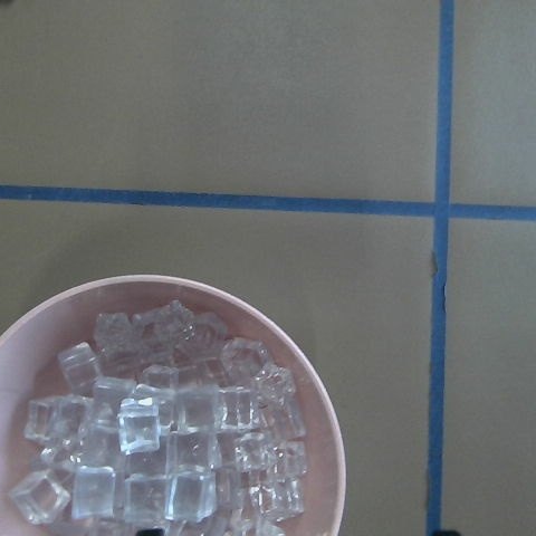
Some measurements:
With the camera held level facing south, which way from centre lies the ice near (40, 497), west or east?
Answer:
East
If this picture were projected onto a translucent screen, which side would the ice be on for someone watching from behind it: left or right?
Answer:
Right
